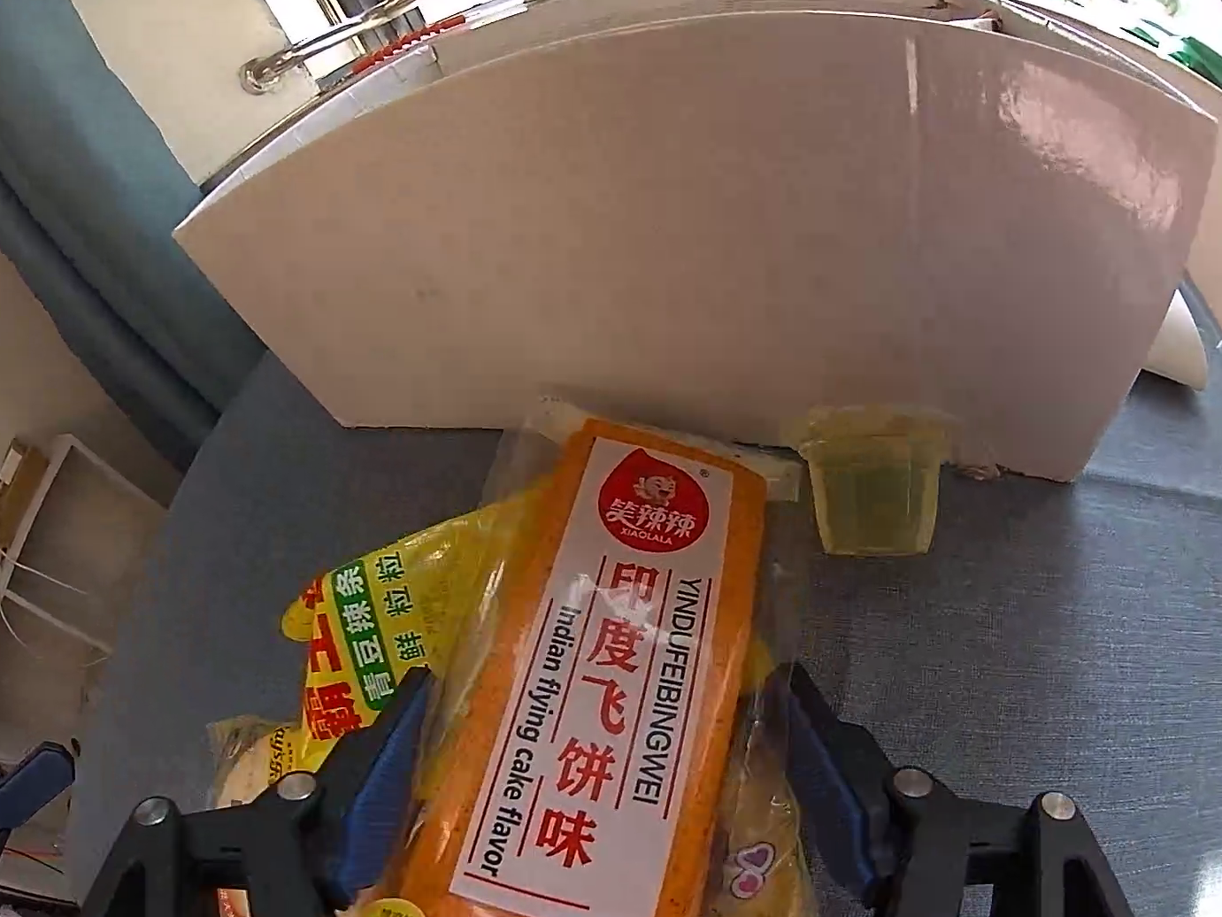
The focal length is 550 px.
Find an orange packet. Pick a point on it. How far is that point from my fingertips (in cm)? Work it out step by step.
Where the fingertips would meet: pixel (603, 683), depth: about 12.9 cm
Orange packet: pixel (563, 837), depth: about 8.4 cm
Forward = object depth - fingertip depth = 8.4 - 12.9 = -4.5 cm
Right of the fingertips: about -0.7 cm
Down from the fingertips: about 1.6 cm
Total distance = sqrt(forward^2 + right^2 + down^2) = sqrt((-4.5)^2 + (-0.7)^2 + 1.6^2) = 4.8 cm
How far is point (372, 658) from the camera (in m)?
0.116
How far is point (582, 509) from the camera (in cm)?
12.1
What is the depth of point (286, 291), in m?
0.141
